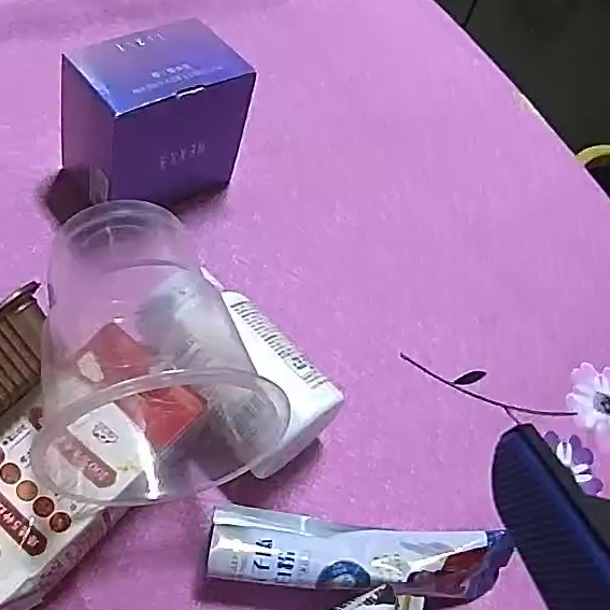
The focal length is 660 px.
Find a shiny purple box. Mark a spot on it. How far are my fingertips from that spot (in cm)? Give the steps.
Where the fingertips would meet: pixel (232, 425), depth ≈ 13.1 cm
Shiny purple box: pixel (152, 104), depth ≈ 28.2 cm
Ahead = object depth − fingertip depth = 28.2 − 13.1 = 15.1 cm
Right of the fingertips ≈ -3.5 cm
Down from the fingertips ≈ -9.9 cm
Distance = √(ahead² + right² + down²) = √(15.1² + (-3.5)² + (-9.9)²) = 18.4 cm
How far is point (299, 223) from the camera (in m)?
0.36
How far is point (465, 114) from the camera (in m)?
0.45
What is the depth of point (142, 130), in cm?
29.0
